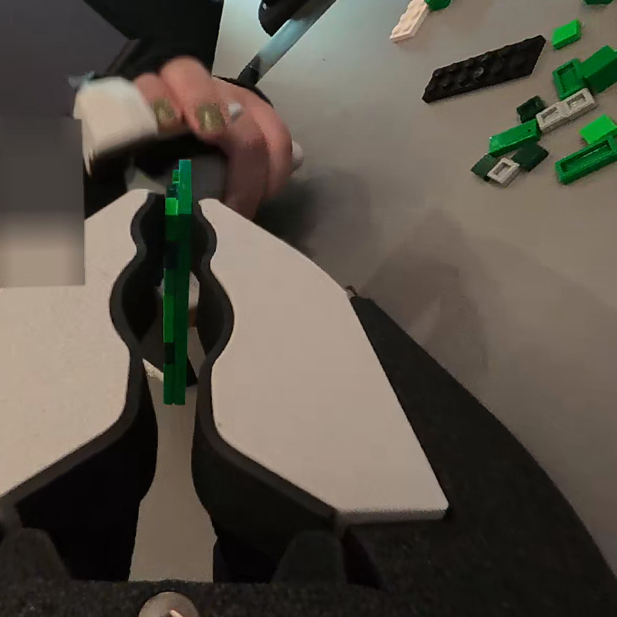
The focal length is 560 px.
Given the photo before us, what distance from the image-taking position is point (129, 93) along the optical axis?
0.507 feet

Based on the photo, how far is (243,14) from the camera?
710 millimetres

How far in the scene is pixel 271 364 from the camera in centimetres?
8.4

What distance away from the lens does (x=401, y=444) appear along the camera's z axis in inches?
3.04

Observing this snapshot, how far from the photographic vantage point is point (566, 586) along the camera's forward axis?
0.068m

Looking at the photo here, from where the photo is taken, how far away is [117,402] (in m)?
0.073

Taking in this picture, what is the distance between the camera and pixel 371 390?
0.084 m

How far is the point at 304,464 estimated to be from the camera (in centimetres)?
7.2

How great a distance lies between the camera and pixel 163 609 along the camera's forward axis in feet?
0.174
